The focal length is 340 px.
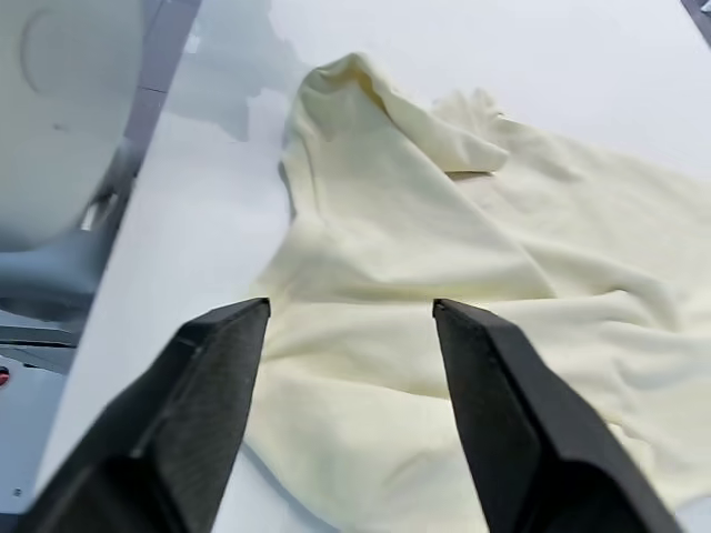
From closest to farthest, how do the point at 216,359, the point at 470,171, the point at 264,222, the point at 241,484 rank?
the point at 216,359, the point at 241,484, the point at 264,222, the point at 470,171

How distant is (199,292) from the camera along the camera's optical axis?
173 mm

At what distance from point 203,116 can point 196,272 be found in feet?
0.366

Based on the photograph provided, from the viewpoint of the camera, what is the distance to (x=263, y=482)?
0.146 metres

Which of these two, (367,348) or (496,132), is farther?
(496,132)

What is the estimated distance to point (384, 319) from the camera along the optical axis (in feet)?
0.623

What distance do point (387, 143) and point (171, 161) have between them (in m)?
0.139

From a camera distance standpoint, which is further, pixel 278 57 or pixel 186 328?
pixel 278 57

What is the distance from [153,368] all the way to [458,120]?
0.978ft

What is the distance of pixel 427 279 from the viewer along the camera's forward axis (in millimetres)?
210

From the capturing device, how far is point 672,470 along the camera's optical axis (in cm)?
21.9

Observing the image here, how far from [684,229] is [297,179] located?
38.8 centimetres

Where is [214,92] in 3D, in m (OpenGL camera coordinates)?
(-0.094, 0.130, -0.228)

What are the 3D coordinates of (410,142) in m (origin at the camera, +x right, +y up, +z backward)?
(0.040, 0.101, -0.241)

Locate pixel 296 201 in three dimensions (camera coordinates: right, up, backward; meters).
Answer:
(-0.036, 0.052, -0.209)

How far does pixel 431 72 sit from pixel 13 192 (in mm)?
318

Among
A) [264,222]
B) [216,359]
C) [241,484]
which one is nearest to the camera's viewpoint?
[216,359]

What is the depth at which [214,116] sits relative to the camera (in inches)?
8.68

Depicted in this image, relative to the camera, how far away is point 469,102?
0.994 feet

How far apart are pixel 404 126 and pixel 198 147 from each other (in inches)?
5.42

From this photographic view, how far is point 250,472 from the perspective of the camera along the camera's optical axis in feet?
0.480

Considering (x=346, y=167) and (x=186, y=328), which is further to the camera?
(x=346, y=167)

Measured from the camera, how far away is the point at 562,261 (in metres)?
0.255
